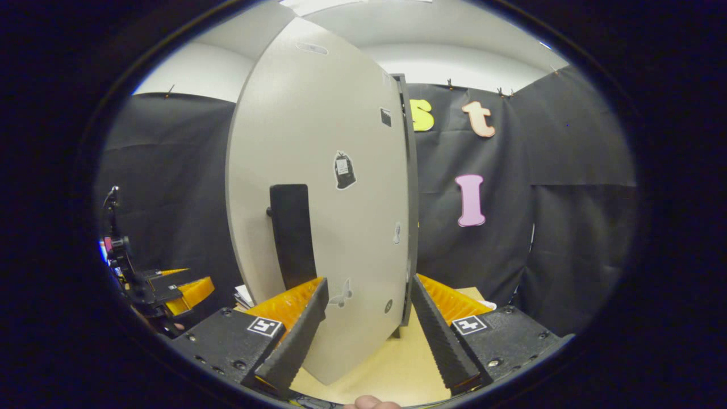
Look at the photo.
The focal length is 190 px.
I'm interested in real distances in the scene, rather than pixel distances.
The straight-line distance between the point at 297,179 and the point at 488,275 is 104.3 cm.
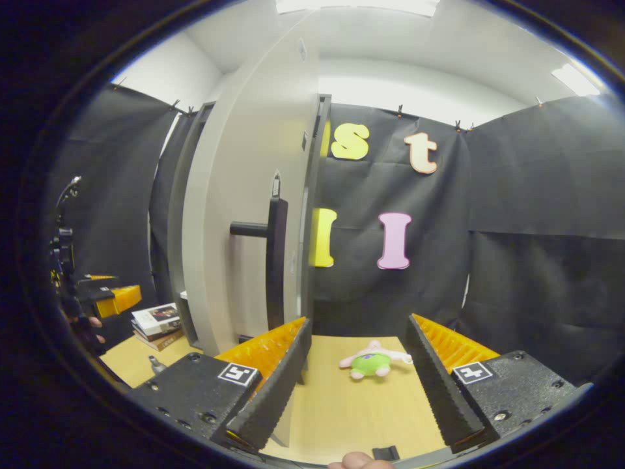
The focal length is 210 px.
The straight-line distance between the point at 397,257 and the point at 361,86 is 123.0 cm.
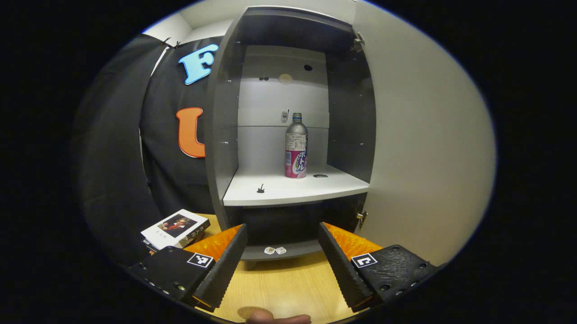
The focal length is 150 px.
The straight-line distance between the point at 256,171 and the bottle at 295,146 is 15.9 cm.
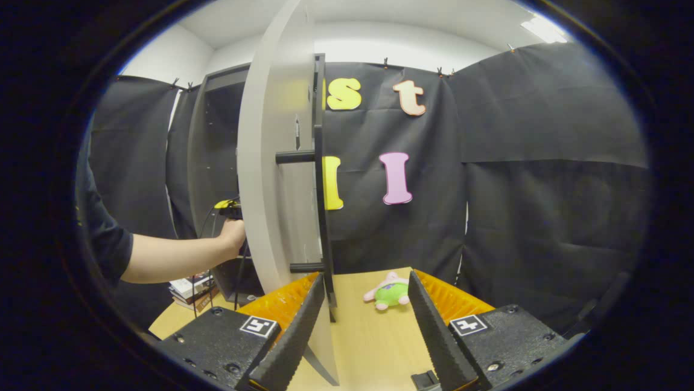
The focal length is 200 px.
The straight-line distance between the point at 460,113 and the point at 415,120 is 28.0 cm.
